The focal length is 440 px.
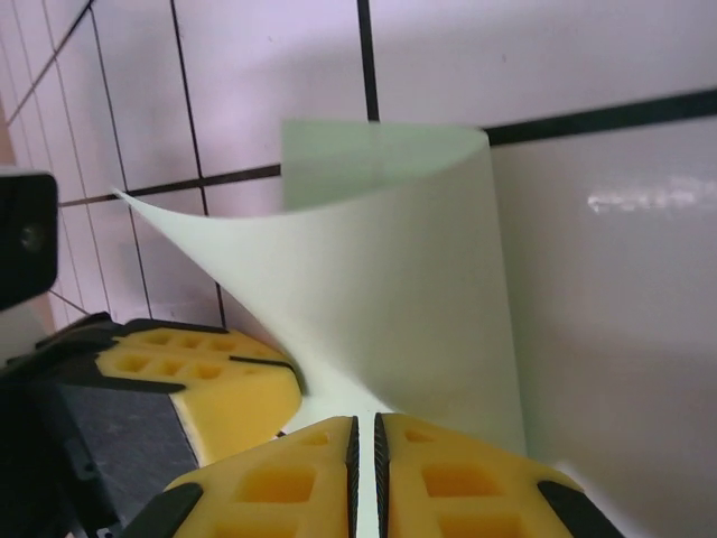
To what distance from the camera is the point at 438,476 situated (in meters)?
0.069

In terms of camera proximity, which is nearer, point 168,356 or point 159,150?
point 168,356

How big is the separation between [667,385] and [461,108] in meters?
0.061

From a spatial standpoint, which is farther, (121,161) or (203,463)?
(121,161)

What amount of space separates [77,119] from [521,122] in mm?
315

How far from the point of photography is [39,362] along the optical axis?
141mm

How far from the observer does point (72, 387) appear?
4.97 inches

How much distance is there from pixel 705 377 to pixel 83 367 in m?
0.157

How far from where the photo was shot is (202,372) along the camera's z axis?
144 mm

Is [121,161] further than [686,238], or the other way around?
[121,161]

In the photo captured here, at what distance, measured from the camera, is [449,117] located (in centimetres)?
9.0

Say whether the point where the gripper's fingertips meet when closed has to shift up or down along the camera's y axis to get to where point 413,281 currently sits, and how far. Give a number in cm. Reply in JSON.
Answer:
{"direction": "up", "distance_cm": 3.3}

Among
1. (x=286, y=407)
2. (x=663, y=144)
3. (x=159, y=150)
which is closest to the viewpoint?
(x=663, y=144)

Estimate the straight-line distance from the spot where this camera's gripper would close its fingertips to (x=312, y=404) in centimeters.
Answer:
6.1

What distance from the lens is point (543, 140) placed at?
0.254 ft

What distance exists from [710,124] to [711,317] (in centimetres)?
2.8

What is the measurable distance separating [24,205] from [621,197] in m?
0.163

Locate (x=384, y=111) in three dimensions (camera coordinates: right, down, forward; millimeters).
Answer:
(6, -38, 102)

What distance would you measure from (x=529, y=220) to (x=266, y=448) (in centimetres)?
6.2

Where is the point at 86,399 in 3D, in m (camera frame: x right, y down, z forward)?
(-0.078, 0.036, 0.127)

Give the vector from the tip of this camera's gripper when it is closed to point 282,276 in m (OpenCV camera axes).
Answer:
(-0.020, -0.034, 0.014)

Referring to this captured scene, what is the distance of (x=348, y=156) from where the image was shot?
11.4 cm

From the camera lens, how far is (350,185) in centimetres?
11.6

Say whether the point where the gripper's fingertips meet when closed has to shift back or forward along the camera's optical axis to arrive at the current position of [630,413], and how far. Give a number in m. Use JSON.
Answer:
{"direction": "back", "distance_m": 0.017}

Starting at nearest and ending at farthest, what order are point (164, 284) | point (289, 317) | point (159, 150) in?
1. point (289, 317)
2. point (159, 150)
3. point (164, 284)

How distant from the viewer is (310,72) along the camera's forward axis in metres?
0.117

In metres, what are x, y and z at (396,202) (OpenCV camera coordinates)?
(0.007, -0.013, 0.080)
